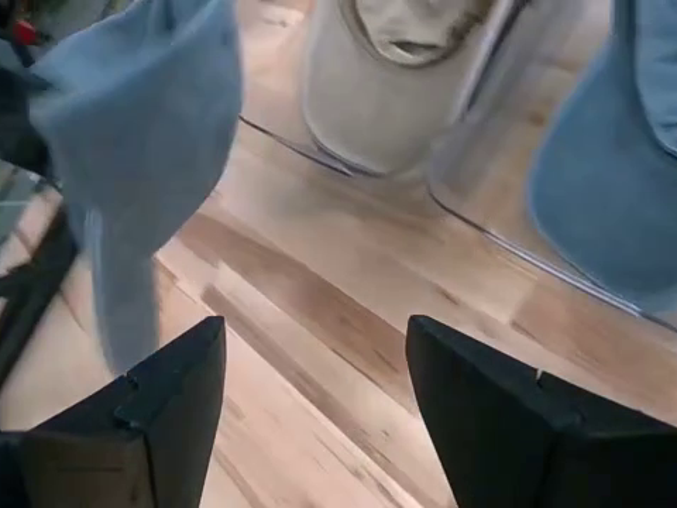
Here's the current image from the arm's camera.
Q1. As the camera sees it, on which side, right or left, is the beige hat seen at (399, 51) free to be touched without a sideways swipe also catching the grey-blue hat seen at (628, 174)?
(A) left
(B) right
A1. (A)

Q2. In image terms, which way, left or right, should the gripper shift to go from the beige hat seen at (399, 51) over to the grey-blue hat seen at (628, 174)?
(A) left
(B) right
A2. (B)

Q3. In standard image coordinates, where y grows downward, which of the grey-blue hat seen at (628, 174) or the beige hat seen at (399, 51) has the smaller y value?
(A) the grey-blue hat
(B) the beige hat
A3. (B)

